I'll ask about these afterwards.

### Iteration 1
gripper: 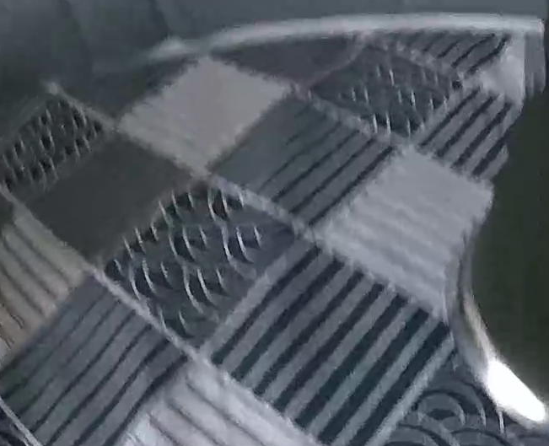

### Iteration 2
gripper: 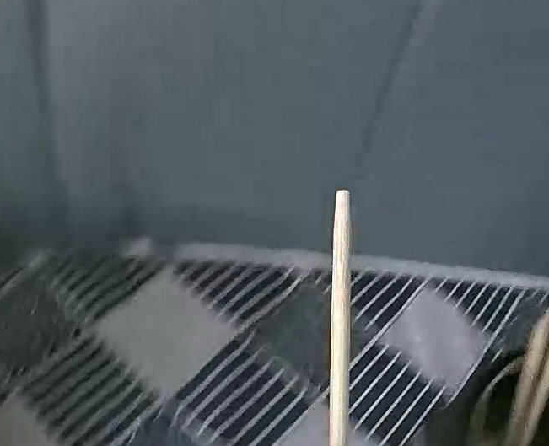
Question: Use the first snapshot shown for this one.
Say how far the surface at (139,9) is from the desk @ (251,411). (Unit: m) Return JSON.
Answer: {"answer_m": 0.27}


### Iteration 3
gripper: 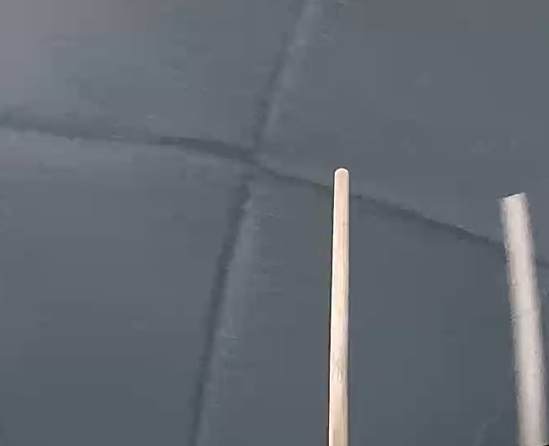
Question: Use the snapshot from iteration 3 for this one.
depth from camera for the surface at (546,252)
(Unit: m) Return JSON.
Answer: {"answer_m": 0.31}

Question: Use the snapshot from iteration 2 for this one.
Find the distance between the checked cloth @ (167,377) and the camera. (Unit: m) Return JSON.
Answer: {"answer_m": 0.34}

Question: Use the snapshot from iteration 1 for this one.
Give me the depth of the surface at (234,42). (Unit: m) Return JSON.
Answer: {"answer_m": 0.34}

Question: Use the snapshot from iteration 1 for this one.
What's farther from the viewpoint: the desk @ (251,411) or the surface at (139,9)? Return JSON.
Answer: {"answer": "surface at (139,9)"}

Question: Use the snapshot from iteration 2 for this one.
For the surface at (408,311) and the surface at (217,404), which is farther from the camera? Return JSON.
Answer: {"answer": "surface at (408,311)"}

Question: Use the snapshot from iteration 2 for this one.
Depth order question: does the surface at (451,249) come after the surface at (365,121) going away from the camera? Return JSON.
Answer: {"answer": true}

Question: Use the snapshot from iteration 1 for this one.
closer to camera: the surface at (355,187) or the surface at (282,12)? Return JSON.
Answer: {"answer": "surface at (355,187)"}

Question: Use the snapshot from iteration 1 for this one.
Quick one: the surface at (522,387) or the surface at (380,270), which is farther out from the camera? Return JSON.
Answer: {"answer": "surface at (380,270)"}

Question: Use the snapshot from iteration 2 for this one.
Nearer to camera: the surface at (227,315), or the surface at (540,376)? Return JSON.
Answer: {"answer": "surface at (540,376)"}

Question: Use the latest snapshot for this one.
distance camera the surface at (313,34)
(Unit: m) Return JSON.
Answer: {"answer_m": 0.27}

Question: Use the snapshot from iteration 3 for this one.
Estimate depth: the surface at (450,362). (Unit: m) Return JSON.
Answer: {"answer_m": 0.32}

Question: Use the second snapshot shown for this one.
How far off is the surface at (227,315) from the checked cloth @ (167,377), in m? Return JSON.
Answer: {"answer_m": 0.07}

